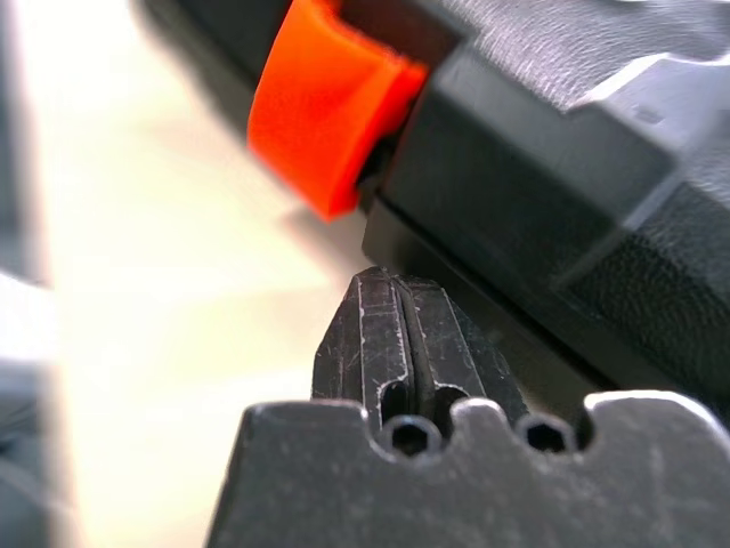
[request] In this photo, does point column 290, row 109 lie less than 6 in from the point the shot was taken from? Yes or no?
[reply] Yes.
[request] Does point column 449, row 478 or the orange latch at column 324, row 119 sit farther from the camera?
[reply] The orange latch at column 324, row 119.
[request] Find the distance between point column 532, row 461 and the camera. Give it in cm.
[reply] 4.7 cm.
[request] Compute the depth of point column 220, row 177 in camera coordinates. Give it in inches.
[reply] 5.8 in.
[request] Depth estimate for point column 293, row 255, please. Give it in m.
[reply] 0.135 m.
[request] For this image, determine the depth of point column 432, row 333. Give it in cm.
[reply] 7.0 cm.
